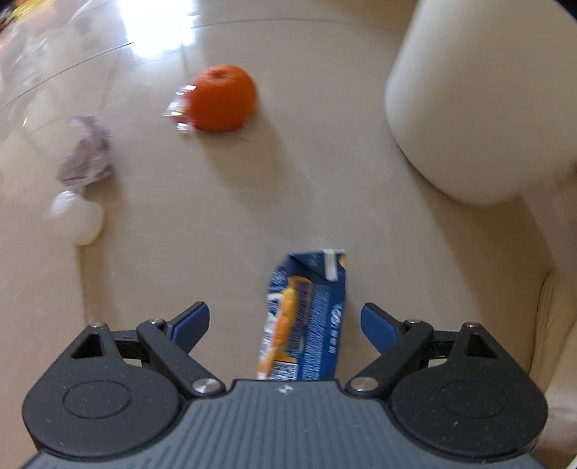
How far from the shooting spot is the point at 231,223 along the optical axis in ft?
0.674

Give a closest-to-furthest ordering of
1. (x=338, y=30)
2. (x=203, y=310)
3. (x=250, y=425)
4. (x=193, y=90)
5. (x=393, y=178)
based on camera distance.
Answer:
(x=250, y=425)
(x=203, y=310)
(x=193, y=90)
(x=393, y=178)
(x=338, y=30)

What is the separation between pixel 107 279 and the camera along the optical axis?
0.176m

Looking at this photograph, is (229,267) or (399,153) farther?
(399,153)

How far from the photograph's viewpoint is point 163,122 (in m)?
0.231

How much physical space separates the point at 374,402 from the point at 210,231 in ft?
0.575

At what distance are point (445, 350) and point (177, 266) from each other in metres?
0.181

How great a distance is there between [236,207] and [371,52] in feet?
1.050

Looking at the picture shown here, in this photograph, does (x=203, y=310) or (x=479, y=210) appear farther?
(x=479, y=210)

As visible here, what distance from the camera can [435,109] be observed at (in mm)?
197

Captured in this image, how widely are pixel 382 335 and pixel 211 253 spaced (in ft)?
0.453

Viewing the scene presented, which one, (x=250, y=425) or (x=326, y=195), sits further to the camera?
(x=326, y=195)

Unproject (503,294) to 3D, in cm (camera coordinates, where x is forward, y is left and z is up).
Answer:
(21.3, -23.3, -5.8)

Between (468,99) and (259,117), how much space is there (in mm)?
196

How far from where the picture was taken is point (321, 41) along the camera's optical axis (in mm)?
304

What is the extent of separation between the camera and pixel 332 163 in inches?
9.11

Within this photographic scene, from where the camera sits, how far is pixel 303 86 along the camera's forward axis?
26.1cm

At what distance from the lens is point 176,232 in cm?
19.8

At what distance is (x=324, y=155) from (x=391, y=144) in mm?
80

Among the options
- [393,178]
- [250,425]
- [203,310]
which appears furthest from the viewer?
[393,178]

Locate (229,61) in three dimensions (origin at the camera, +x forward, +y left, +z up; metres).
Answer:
(0.266, 0.071, 0.220)

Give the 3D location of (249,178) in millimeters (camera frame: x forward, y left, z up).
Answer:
(220, 32, 53)

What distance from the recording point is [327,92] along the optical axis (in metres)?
0.262
